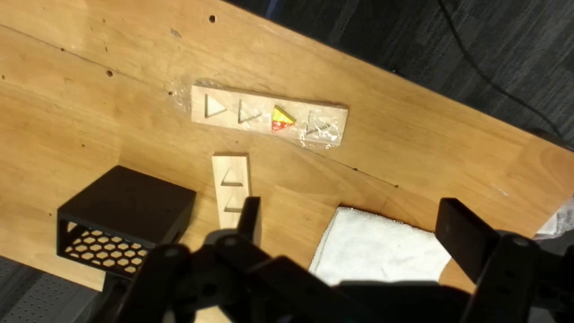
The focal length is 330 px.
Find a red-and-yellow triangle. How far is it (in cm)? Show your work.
Pixel: (282, 120)
Endpoints: (271, 118), (293, 118)
Size in pixels = 293 - 271 = 22 px
Real size ≈ 3.0 cm
Distance = focal length · real size / size in pixels = 330 · 3.0 / 22 = 45.0 cm
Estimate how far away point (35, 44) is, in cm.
46.0
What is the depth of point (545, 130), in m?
1.312
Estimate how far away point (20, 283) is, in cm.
115.0
